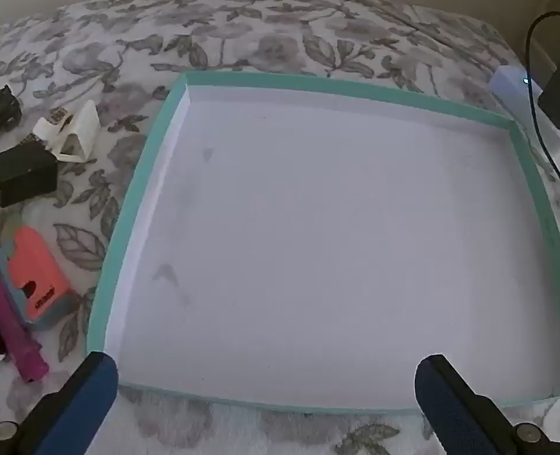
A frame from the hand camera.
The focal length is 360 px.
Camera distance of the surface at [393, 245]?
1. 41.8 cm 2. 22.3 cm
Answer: 2
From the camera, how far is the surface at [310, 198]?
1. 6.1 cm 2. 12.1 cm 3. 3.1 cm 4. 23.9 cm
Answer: 4
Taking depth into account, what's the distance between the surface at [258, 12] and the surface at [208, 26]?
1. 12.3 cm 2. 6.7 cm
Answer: 2
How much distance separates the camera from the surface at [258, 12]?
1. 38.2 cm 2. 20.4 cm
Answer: 1
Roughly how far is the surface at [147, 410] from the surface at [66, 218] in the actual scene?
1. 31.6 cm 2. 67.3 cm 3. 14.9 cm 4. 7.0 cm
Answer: 3
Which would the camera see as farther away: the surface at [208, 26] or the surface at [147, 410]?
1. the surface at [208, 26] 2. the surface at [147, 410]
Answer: 1
